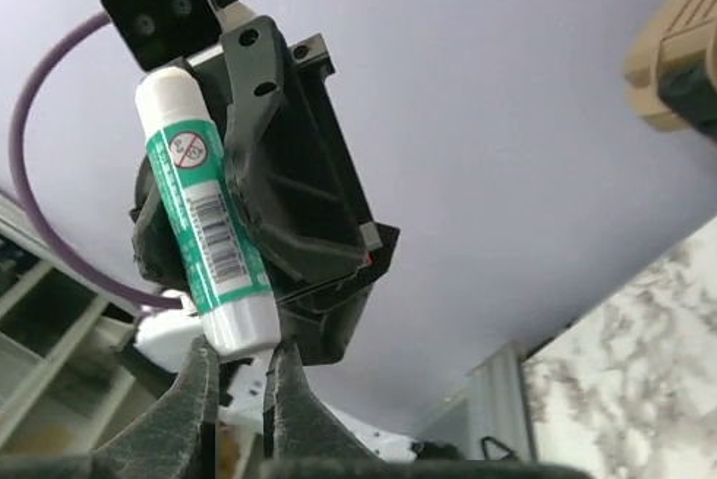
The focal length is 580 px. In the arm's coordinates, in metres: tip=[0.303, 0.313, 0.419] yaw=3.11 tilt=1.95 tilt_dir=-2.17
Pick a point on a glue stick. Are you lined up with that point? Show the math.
Glue stick: pixel (233, 295)
Going straight down, the gripper lands at: (255, 351)
Gap right in the picture ≈ 0.011 m (as if seen from straight overhead; perspective puts the point's pixel left of the landing spot)
Gap up in the picture ≈ -0.010 m (as if seen from straight overhead; perspective puts the point's pixel above the landing spot)
Picture right, in the arm's axes = (cos(yaw), sin(yaw)) = (cos(3.11), sin(3.11)) = (-1.000, 0.032)
Picture up, in the arm's axes = (-sin(yaw), cos(yaw)) = (-0.032, -1.000)
Move = gap right * picture right + gap up * picture up = 0.011 * (-1.000, 0.032) + (-0.010) * (-0.032, -1.000) = (-0.011, 0.010) m
Target = tip + move = (0.303, 0.313) + (-0.011, 0.010) = (0.292, 0.323) m
Distance to move = sqrt((-0.011)^2 + 0.010^2) = 0.015 m
Lined up (within 0.02 m)? 0.015 < 0.02, so yes
